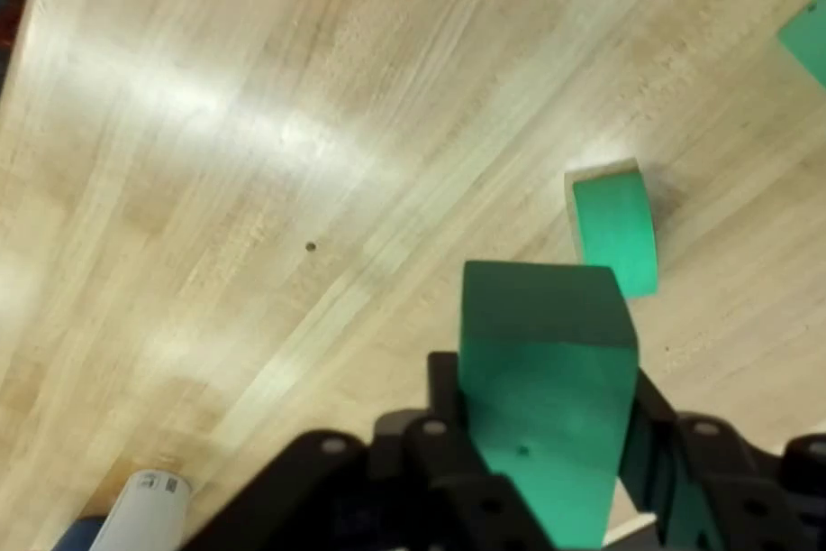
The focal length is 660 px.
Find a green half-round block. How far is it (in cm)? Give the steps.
Pixel: (617, 234)
Edges: (602, 166), (629, 297)
Size in pixels = sqrt((629 - 602)^2 + (297 - 166)^2) = 134 px
Actual size: about 7.4 cm
Depth = focal length * actual size / size in pixels = 660 * 7.4 / 134 = 36.4 cm
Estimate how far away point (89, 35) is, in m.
0.328
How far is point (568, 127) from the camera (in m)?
0.349
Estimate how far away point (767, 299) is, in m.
0.425
